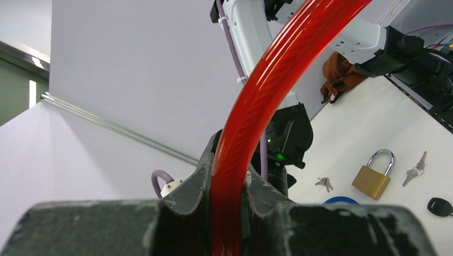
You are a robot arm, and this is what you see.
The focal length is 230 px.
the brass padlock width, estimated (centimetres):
5.3
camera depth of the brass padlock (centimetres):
46.0
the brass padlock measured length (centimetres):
9.9
